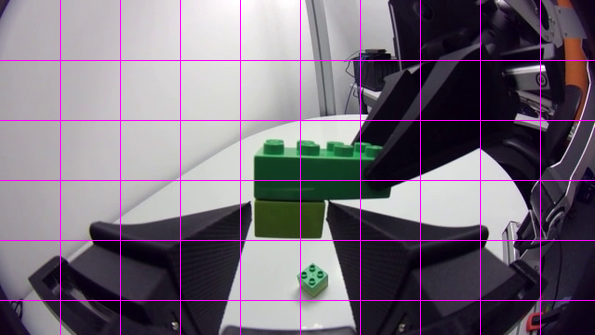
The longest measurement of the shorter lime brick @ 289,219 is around 3 cm.
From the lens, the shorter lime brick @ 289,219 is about 9 cm away.
